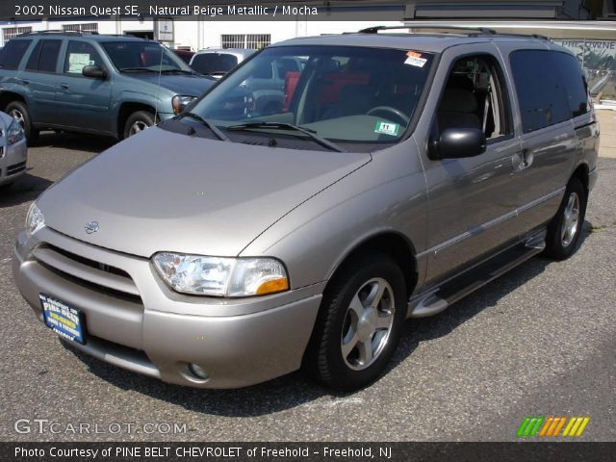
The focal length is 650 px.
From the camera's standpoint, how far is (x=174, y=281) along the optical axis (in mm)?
2713

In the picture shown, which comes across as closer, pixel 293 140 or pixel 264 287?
pixel 264 287

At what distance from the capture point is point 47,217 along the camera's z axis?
3205mm

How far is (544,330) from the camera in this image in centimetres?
419

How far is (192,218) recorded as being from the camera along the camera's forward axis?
9.37 ft

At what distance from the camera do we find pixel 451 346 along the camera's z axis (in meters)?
3.90

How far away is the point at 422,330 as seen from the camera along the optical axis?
4105 millimetres

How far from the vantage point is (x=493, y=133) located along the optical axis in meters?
4.28

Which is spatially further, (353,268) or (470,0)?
(470,0)

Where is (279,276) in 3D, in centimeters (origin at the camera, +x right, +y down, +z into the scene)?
(-12, 19, 275)

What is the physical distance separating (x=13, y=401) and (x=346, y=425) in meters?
1.60

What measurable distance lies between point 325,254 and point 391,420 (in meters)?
0.88

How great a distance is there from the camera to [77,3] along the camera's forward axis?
99.5 feet

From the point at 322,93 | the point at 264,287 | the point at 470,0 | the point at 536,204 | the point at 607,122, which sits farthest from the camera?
the point at 470,0

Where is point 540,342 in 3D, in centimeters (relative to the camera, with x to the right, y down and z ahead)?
(144, 69, 401)

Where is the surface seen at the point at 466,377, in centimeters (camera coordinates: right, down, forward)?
(86, 80, 353)

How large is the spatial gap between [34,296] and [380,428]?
177 cm

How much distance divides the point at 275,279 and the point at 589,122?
4.04 metres

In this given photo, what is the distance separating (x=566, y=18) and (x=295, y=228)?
25616 mm

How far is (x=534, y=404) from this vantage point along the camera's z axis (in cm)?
329

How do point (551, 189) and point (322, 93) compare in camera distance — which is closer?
point (322, 93)

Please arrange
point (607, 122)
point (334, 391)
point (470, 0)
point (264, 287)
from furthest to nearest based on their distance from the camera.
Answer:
point (470, 0)
point (607, 122)
point (334, 391)
point (264, 287)

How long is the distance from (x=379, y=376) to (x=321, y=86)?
5.79 feet
